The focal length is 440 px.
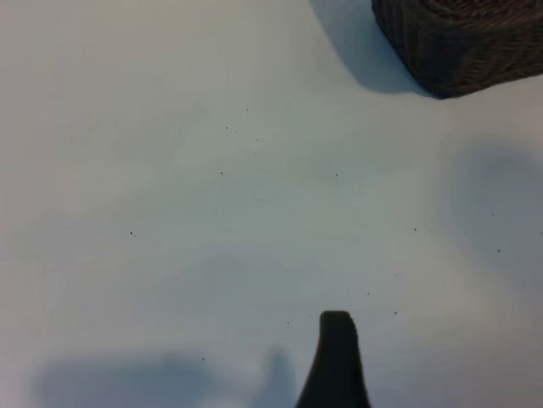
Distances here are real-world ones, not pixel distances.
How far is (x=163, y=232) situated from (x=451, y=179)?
23.3cm

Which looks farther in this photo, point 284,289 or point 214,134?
point 214,134

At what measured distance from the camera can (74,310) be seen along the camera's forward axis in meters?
0.32

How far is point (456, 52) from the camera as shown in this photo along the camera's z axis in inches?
13.40

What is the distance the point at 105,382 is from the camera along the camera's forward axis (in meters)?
0.29

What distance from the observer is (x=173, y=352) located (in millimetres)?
298

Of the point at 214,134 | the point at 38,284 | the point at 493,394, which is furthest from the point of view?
the point at 214,134

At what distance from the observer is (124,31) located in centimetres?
46.3

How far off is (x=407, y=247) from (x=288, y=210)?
3.72 inches

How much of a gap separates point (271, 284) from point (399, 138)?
0.547 feet

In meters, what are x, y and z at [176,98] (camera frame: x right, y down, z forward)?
(-0.095, -0.089, 0.413)

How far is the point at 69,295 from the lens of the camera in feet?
1.06

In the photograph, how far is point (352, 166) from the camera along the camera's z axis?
365 mm

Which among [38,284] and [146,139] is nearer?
[38,284]

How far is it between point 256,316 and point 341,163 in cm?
14.3

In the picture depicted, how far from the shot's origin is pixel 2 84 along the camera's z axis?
0.43 metres

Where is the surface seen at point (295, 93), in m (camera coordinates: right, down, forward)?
(0.017, -0.093, 0.408)

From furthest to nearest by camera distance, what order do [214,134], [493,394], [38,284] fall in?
[214,134]
[38,284]
[493,394]

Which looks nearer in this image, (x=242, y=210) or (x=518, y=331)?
(x=518, y=331)

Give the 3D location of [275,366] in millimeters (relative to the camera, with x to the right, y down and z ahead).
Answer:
(-1, 114, 290)

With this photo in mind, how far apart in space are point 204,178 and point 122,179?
0.07 m

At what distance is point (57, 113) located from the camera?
41.1 centimetres

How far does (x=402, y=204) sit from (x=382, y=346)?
0.11 m
